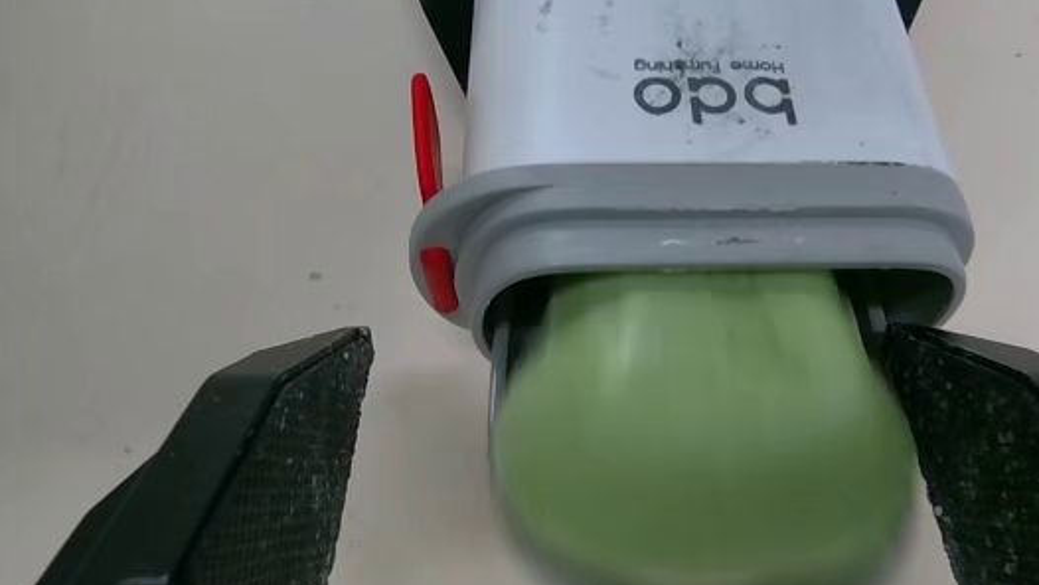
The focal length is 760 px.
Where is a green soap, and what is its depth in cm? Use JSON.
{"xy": [704, 443], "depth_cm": 8.3}
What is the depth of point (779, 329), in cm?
8.8
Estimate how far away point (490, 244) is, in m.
0.091
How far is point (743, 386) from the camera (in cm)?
8.5
